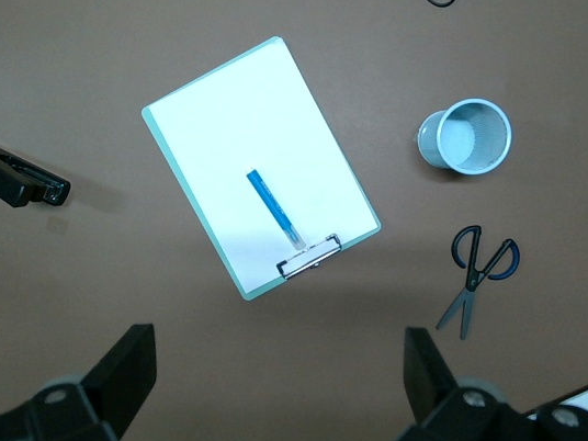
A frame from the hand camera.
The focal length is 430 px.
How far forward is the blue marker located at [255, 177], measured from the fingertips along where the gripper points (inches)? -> 16.9
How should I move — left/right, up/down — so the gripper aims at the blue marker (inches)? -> left by 2.5 and up by 0.8
